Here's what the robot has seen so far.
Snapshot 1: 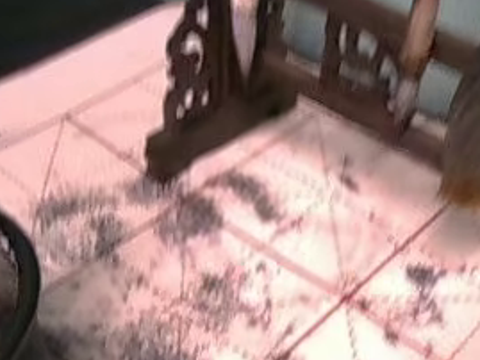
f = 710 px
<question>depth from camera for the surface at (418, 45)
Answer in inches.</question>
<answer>Around 10.0 in.</answer>
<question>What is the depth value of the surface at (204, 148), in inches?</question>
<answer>The surface at (204, 148) sits about 14.4 in away.</answer>
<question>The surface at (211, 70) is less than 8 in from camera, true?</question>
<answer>No.</answer>
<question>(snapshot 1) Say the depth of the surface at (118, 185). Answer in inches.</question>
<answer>It's roughly 14.0 in from the lens.</answer>
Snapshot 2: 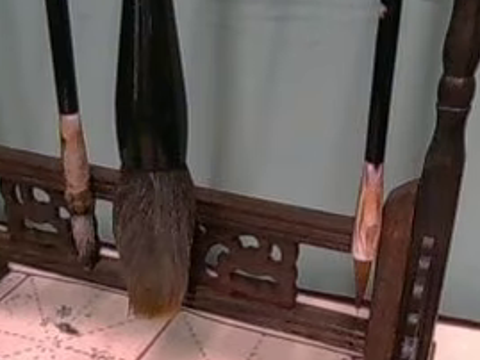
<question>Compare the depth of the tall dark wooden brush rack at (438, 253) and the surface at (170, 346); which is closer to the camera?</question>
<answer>That's the tall dark wooden brush rack at (438, 253).</answer>
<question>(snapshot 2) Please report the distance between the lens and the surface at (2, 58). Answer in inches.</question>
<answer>Depth: 16.6 in.</answer>
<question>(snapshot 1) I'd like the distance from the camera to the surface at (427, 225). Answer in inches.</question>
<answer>Roughly 13.1 in.</answer>
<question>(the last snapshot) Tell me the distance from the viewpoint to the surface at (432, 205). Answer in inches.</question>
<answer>About 9.3 in.</answer>
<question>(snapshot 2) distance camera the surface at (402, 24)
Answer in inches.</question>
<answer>13.0 in.</answer>
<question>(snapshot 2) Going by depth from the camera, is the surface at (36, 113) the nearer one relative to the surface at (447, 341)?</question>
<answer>No.</answer>
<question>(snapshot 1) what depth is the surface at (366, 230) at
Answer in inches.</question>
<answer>About 13.0 in.</answer>
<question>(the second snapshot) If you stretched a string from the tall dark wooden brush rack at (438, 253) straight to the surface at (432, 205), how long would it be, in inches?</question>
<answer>It comes to 0.7 in.</answer>
